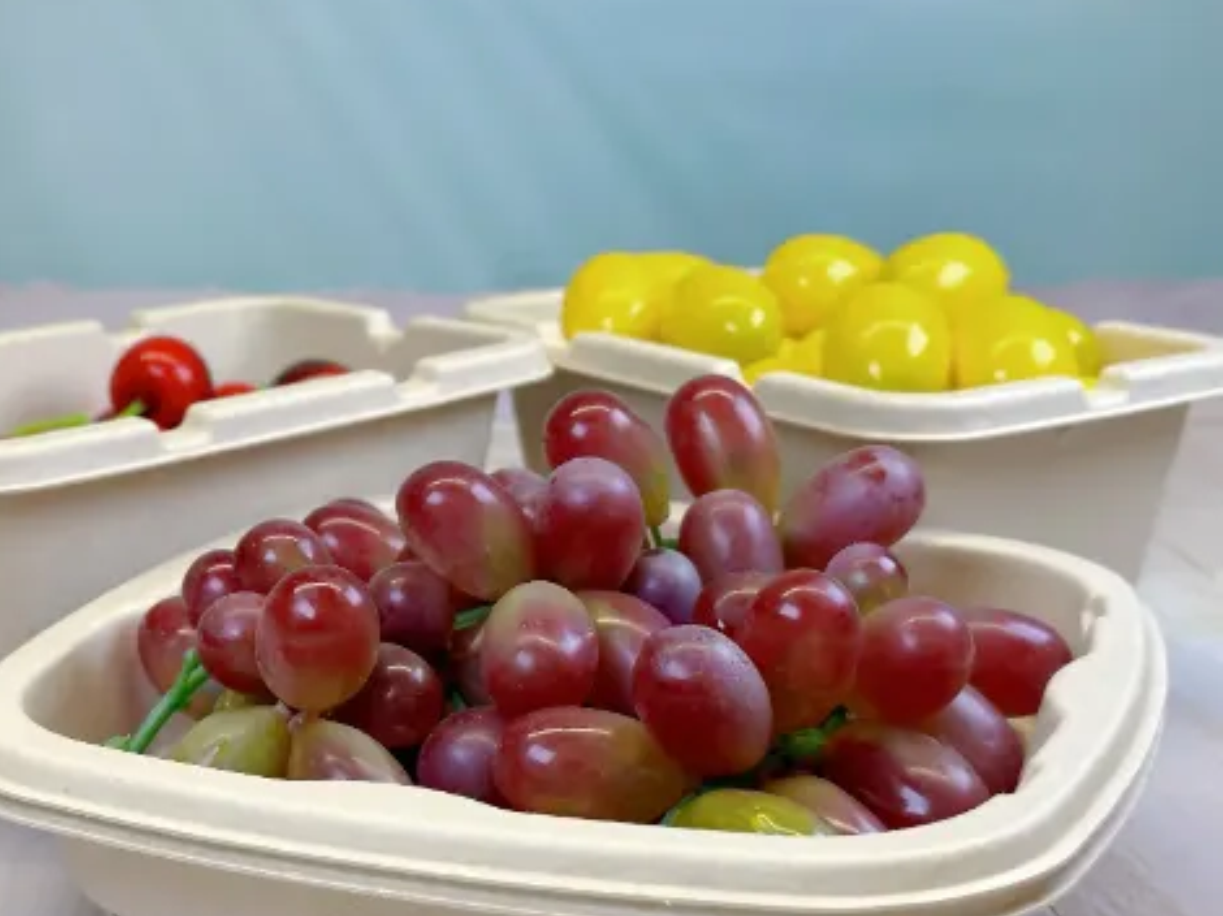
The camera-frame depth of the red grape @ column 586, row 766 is 0.296 metres.
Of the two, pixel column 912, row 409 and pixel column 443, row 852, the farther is pixel column 912, row 409.
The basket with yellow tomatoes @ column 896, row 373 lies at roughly 0.412 metres from the camera.
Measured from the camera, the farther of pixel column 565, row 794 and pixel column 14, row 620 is pixel column 14, row 620.
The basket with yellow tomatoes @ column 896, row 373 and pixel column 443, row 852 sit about 0.161 metres from each other.
